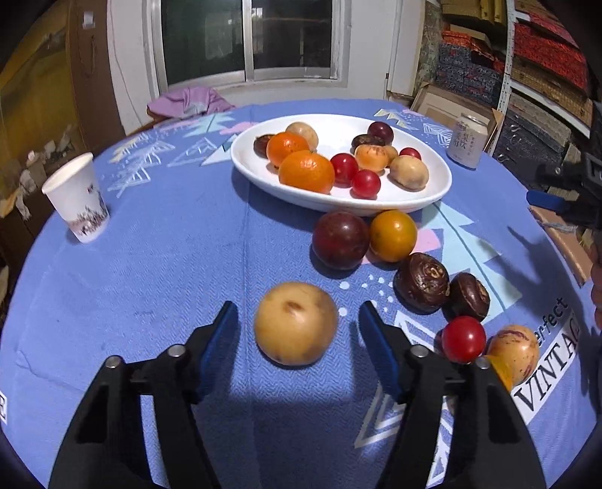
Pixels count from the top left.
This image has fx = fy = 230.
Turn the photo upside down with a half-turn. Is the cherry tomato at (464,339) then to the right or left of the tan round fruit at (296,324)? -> Left
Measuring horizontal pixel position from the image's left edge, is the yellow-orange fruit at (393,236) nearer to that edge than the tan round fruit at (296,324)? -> No
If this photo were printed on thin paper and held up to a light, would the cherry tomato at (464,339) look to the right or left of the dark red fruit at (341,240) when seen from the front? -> Right
